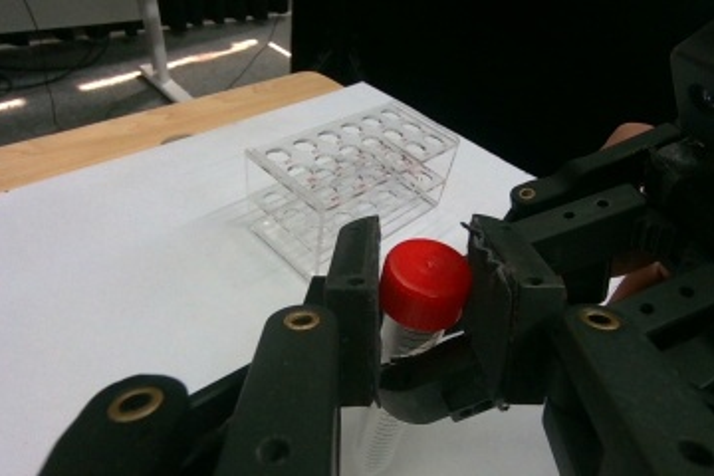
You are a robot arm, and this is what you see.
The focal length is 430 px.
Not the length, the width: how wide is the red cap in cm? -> ~2.1 cm
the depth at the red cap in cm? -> ~9.5 cm
